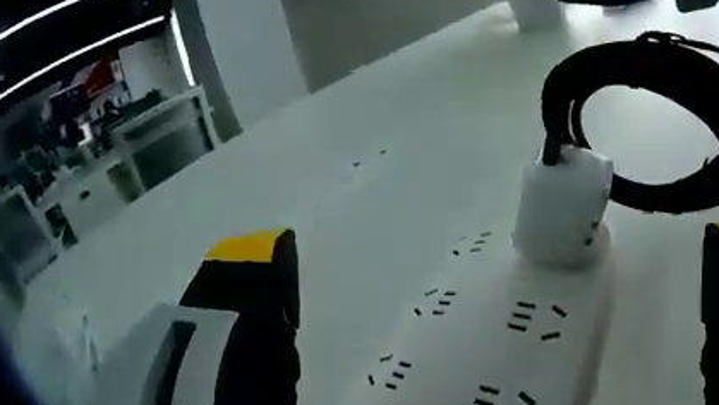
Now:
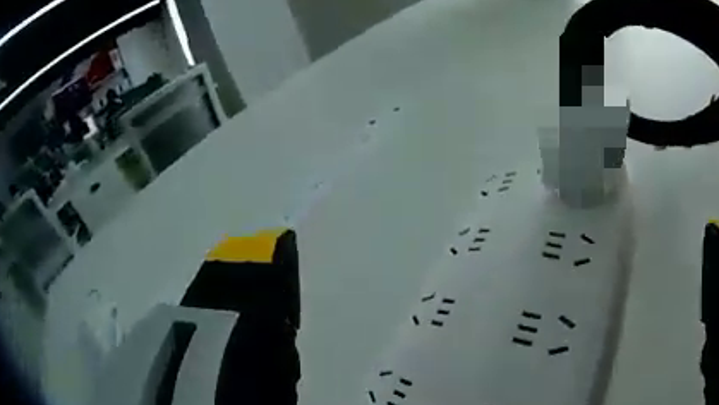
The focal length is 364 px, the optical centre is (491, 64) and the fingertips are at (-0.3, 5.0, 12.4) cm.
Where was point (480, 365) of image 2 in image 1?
out of view
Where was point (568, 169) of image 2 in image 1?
[544, 231]
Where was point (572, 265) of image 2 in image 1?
[539, 339]
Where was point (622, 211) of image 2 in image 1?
[601, 277]
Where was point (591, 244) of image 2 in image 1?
[562, 317]
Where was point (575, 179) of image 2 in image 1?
[551, 242]
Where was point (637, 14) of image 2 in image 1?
[622, 72]
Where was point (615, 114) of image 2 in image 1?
[596, 177]
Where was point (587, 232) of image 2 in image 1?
[559, 303]
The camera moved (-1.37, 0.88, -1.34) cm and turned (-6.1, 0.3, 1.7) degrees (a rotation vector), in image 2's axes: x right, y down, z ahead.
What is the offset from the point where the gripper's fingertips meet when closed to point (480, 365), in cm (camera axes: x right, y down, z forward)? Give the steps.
Same point in image 1: out of view, so can't triangulate
Depth by eye ≈ 10.3 cm
Right of the camera ≈ -0.4 cm
Down from the camera ≈ 11.4 cm
Offset = (right, down, depth) − fingertips = (-0.4, 11.4, 10.3) − (-0.3, 5.0, 12.4) = (-0.1, 6.4, -2.1) cm
Would the fingertips close on that exact spot? no
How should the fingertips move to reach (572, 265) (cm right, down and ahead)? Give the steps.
Same point in image 1: (539, 339)
Lens distortion: large, but it mostly cancels out here
Without the rotation = (539, 339) rotated by (6.1, -0.3, -1.7) degrees = (541, 281)
Disparity in x = 541 − 572 = -31 px
Pixels from centre = 541 − 491 = 50 px
Depth = (focal length × move right − pixels from centre × move ahead) / disparity = (364 × (-1.37) − 50 × (-1.34)) / (-31) = (-498.68 − (-67)) / (-31) = -431.68 / (-31) = 13.9 cm
Right of the camera ≈ 3.6 cm
Down from the camera ≈ 8.8 cm
Offset = (right, down, depth) − fingertips = (3.6, 8.8, 13.9) − (-0.3, 5.0, 12.4) = (3.9, 3.8, 1.5) cm
Would the fingertips close on that exact spot? no
